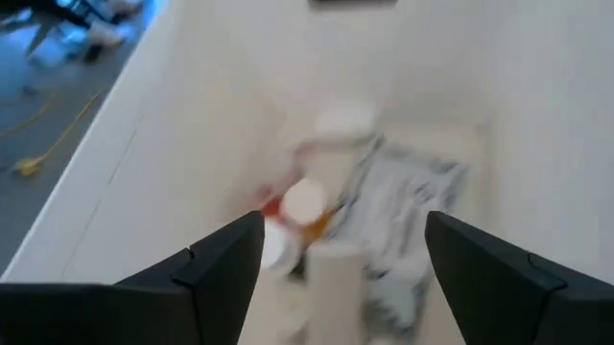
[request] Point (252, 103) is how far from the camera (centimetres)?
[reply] Around 35.2 centimetres
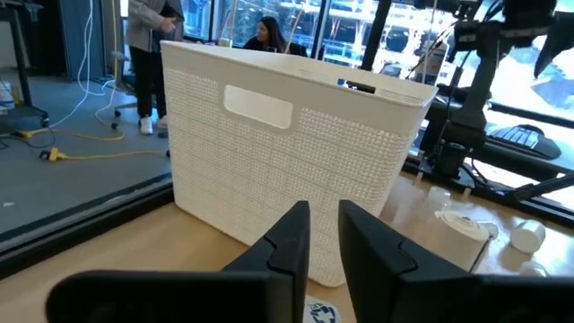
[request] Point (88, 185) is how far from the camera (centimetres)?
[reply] Around 195.9 centimetres
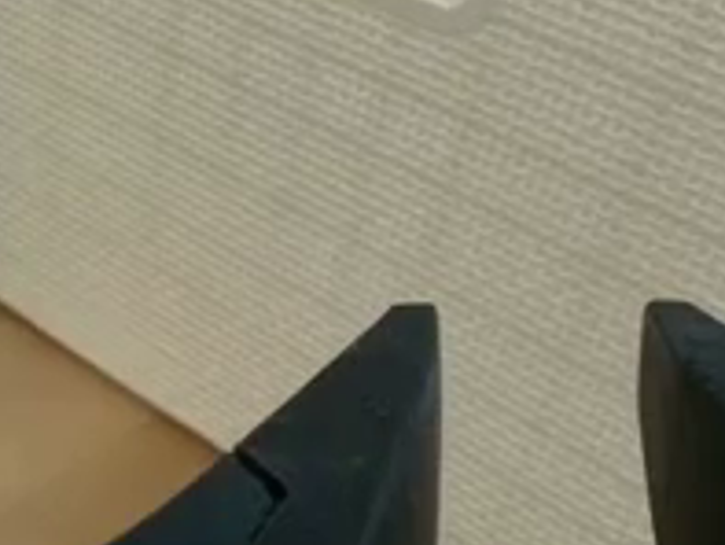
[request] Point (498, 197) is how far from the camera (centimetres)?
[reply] Around 26.0 centimetres
